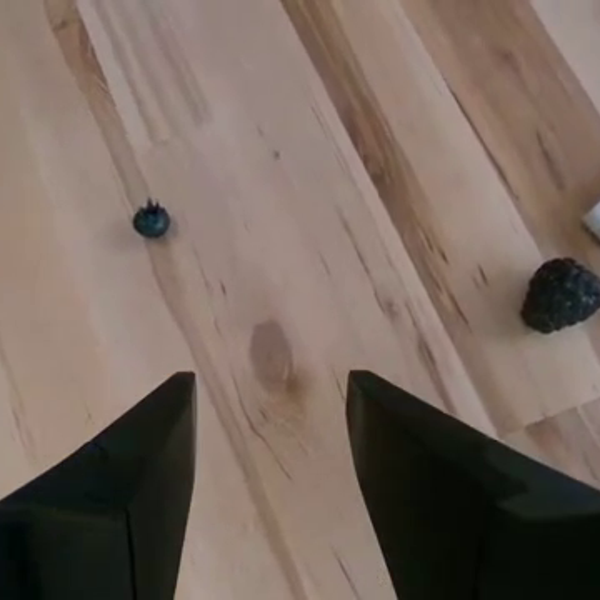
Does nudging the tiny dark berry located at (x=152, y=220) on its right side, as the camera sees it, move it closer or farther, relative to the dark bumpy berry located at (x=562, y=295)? farther
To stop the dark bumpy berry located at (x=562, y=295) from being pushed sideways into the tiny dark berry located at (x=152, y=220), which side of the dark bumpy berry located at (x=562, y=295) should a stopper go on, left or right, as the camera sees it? left
